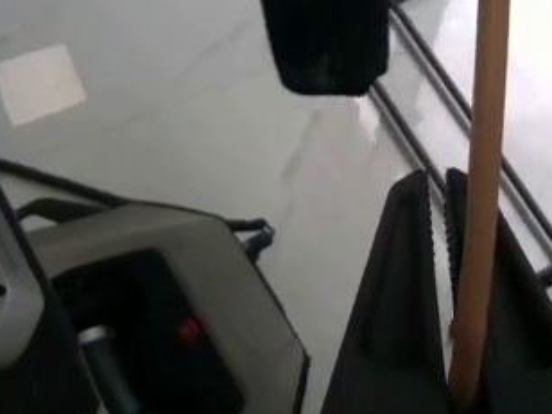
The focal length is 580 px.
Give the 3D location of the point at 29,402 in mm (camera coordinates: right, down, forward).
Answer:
(-148, 120, 388)

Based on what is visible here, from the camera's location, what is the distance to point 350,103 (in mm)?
1241

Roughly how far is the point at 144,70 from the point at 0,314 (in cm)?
98.0

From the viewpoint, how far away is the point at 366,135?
121.5cm

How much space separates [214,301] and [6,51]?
0.795 m

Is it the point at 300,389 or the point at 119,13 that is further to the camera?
the point at 119,13

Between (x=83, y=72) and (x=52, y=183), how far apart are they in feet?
0.830

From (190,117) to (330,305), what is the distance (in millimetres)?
486

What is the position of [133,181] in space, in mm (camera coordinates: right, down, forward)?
(-270, -49, 1205)

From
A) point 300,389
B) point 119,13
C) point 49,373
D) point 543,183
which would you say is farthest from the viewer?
point 119,13

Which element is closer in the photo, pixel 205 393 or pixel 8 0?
pixel 205 393

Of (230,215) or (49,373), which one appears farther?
(230,215)

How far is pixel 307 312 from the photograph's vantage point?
1.096m

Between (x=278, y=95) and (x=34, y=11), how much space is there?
557 millimetres

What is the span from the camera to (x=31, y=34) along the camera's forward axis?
1331mm

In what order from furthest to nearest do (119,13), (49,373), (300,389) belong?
(119,13) > (300,389) > (49,373)

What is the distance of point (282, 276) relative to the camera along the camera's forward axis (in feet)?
3.680

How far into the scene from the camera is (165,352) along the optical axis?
855 millimetres

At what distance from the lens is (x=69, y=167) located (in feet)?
4.002

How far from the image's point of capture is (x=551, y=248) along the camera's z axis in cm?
110.0

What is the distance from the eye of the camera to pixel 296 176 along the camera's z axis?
1192 mm

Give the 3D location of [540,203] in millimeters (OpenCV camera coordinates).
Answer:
(550, -7, 1138)

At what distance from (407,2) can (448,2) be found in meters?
0.099
